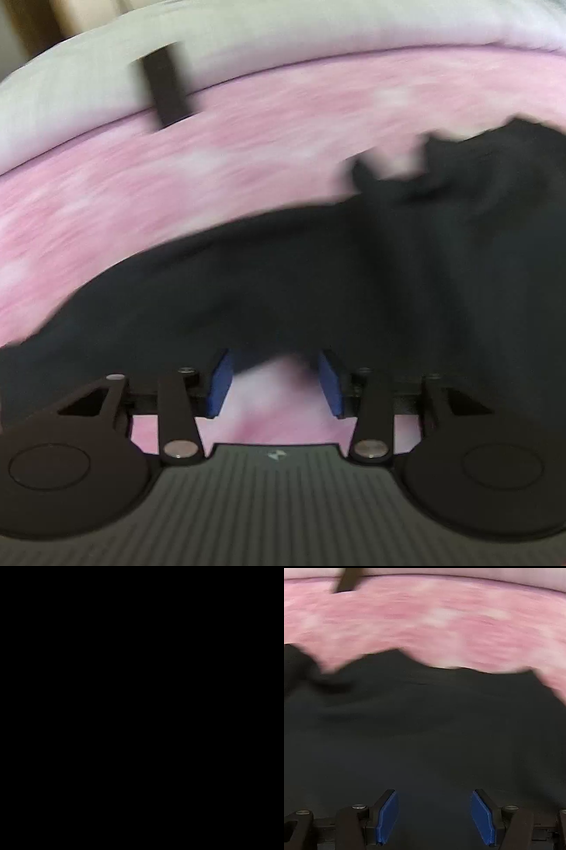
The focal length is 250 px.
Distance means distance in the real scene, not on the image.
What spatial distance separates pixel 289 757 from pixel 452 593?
34.7 centimetres

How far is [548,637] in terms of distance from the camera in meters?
0.305

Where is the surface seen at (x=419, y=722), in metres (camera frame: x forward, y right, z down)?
(0.216, -0.005, 0.011)

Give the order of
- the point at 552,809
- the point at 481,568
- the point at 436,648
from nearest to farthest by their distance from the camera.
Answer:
the point at 552,809, the point at 436,648, the point at 481,568

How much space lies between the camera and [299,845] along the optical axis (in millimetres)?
62

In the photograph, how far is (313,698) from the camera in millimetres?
247

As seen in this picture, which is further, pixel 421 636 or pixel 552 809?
pixel 421 636

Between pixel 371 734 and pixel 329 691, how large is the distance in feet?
0.253

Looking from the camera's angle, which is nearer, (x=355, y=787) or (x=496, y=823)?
(x=496, y=823)

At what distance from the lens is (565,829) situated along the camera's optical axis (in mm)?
70

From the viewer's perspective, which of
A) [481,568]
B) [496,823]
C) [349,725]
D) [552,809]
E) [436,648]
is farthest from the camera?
[481,568]

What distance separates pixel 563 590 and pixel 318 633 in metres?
0.425

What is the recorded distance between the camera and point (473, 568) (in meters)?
0.420

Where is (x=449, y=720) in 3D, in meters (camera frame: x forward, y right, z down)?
(0.213, 0.020, 0.009)

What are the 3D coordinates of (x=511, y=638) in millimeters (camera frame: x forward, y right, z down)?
(307, 108, -92)

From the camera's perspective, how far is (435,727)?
0.697 ft

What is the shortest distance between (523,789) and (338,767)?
0.472ft

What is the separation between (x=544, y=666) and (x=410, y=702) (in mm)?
158

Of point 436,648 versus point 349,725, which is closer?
point 349,725

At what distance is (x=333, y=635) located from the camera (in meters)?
0.359

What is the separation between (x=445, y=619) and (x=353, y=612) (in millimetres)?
158

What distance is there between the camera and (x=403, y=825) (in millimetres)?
165

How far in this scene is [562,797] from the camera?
163 millimetres
